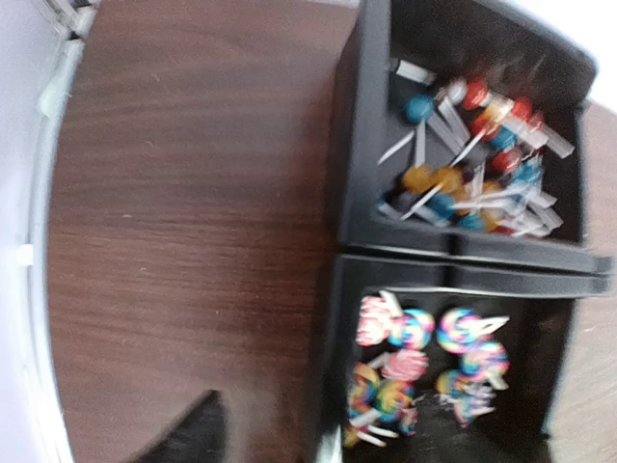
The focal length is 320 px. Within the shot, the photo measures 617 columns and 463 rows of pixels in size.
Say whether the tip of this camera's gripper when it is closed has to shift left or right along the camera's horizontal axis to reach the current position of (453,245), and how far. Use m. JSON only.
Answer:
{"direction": "right", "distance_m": 0.040}

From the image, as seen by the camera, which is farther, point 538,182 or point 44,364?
point 538,182

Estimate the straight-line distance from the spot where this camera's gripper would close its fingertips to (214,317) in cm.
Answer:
8.4

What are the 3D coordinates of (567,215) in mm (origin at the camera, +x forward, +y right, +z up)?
(163, 158, 16)

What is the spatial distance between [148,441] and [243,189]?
0.157 metres

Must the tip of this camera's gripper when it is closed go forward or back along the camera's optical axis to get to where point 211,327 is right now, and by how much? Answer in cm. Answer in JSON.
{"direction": "forward", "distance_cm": 6.3}

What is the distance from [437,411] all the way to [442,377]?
109 millimetres

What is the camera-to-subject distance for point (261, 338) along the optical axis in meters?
0.161

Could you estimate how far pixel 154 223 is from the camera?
15.1 centimetres

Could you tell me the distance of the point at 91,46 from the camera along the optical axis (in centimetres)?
14.1

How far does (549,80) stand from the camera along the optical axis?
0.142 metres

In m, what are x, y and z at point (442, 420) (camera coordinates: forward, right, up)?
(0.072, 0.033, -0.047)

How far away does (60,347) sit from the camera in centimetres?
14.0

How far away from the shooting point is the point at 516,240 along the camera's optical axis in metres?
0.096

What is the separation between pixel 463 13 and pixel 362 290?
0.425ft

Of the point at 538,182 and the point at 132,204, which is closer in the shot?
the point at 132,204

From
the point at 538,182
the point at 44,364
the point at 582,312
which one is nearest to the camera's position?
the point at 44,364

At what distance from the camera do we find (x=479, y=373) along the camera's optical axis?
16.7 centimetres

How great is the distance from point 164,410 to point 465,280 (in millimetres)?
165

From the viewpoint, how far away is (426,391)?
17.2cm

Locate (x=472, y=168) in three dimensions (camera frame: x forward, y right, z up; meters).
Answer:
(0.178, 0.095, 0.044)

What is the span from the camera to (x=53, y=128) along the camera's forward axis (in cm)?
13.8

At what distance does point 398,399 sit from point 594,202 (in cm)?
23.3

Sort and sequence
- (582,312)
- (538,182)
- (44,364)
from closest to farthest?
(44,364)
(538,182)
(582,312)

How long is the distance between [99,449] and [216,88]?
0.227m

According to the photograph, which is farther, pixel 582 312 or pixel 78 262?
pixel 582 312

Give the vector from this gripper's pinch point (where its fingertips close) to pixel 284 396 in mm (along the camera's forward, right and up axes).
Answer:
(70, -18, -32)
